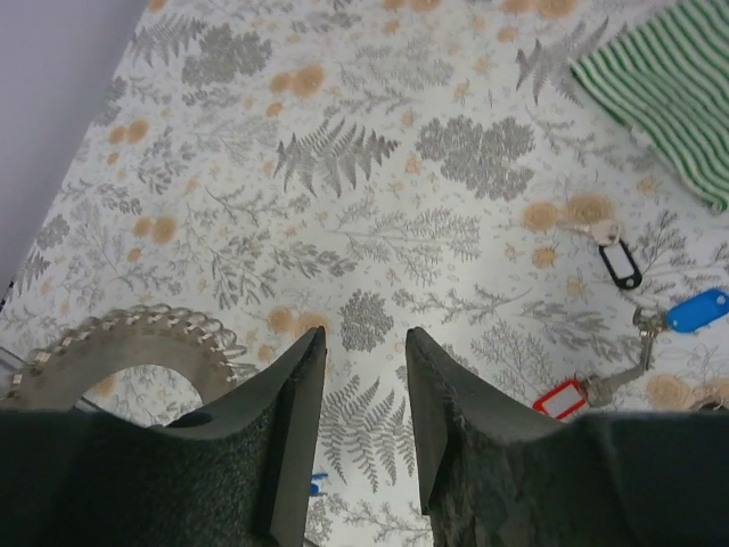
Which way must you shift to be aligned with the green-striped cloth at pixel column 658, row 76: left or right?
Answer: right
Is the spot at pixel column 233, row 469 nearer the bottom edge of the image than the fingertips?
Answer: yes
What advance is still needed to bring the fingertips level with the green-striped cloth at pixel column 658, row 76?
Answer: 12.1 in
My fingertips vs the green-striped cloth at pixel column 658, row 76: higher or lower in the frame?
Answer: lower
